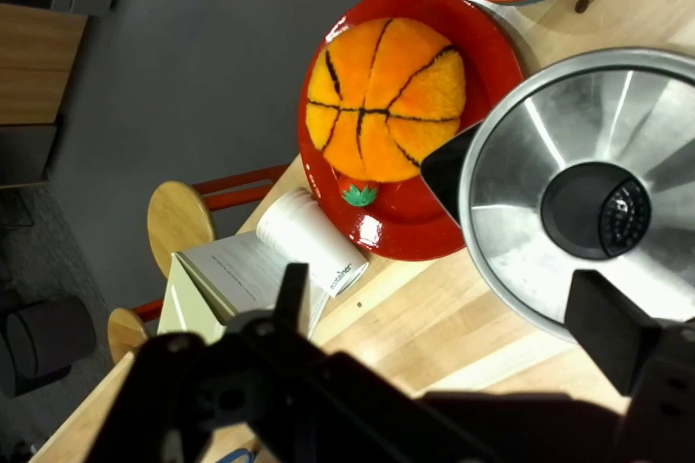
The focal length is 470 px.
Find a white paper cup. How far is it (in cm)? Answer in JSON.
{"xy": [311, 241], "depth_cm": 51.1}
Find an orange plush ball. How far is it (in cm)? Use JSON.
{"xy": [385, 96], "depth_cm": 37.3}
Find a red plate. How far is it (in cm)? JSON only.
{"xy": [418, 241], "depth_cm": 48.1}
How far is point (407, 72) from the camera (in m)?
0.369
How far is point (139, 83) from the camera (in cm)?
268.7
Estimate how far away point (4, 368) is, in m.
3.879
